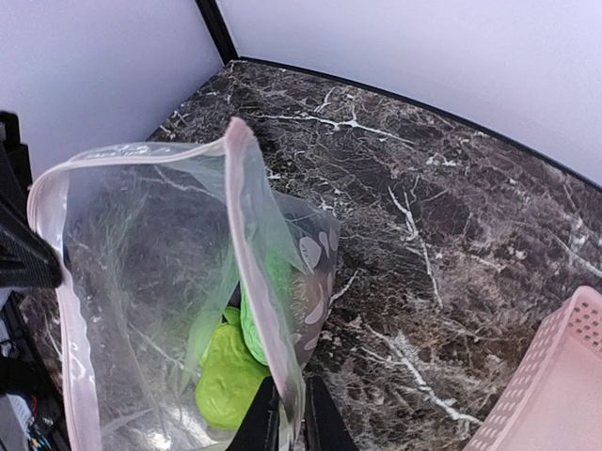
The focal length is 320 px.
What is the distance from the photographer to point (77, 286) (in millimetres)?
106

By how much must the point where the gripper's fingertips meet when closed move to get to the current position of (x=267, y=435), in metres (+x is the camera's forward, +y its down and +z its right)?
(-0.031, -0.004, -0.006)

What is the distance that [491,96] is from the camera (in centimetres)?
38.9

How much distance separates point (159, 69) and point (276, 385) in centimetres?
66.8

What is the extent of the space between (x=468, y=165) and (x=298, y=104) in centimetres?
29.4

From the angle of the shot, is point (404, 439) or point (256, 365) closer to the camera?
point (256, 365)

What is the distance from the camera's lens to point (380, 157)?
436mm

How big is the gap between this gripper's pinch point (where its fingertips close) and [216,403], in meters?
0.161

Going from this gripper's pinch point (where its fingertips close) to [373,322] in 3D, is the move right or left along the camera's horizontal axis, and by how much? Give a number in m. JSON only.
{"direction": "right", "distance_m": 0.089}

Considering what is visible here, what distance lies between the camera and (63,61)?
1.337 ft

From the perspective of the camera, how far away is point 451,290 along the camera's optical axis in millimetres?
329

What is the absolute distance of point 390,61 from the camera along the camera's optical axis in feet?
1.517

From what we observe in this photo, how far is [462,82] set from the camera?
1.331 ft

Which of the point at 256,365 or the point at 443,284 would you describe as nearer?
the point at 256,365

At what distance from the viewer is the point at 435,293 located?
1.090ft

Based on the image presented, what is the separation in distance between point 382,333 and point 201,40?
2.203ft

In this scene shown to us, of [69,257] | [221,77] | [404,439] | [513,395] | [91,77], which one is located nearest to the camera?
[69,257]

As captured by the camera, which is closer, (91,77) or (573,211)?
(573,211)

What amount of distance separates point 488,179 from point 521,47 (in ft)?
0.622

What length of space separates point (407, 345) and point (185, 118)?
541 millimetres

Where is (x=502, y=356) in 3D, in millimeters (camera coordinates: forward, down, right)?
(279, 142, 229)

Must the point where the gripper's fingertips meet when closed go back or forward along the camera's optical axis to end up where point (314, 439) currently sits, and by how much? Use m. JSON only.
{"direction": "back", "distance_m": 0.031}

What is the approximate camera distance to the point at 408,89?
486 mm

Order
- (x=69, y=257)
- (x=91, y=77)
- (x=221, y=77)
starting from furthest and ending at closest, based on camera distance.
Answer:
(x=221, y=77)
(x=91, y=77)
(x=69, y=257)

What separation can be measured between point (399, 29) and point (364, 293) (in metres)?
0.381

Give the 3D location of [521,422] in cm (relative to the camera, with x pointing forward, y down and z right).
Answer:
(23.7, 20.8, 24.3)

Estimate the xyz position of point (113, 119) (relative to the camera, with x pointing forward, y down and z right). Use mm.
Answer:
(542, -208, -350)
